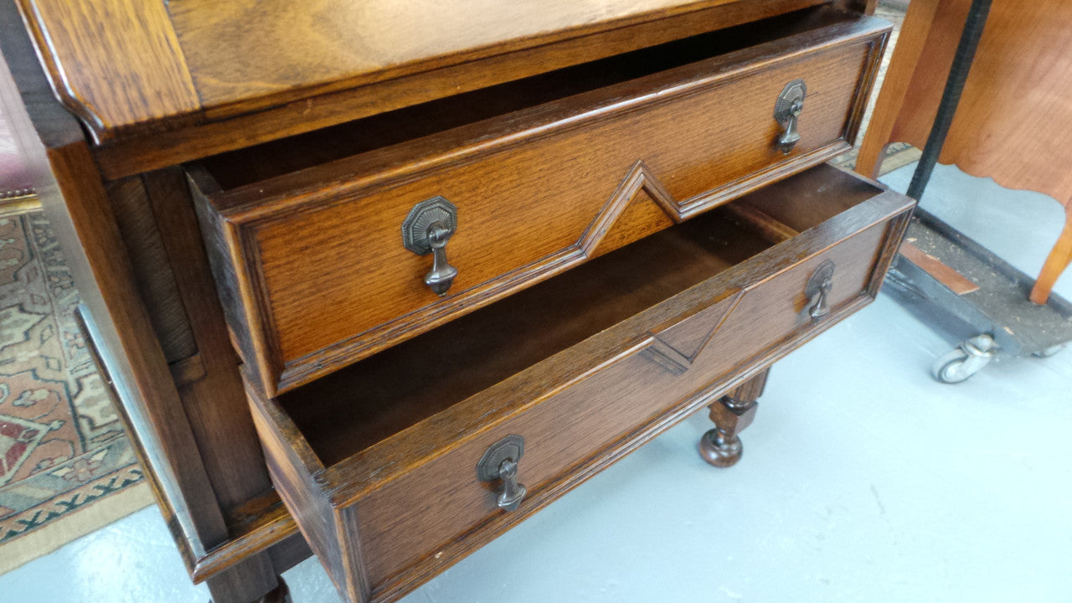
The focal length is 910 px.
Question: Measure the brass drawer pull at (432, 239) to the lower drawer front at (605, 409), straight line. In centimetres, please.
Answer: 28.1

Question: would the brass drawer pull at (432, 239) be more than 2 centimetres across
Answer: yep

Question: Between the brass drawer pull at (432, 239) and the lower drawer front at (605, 409), which is further from where the shot was taken?
Answer: lower drawer front

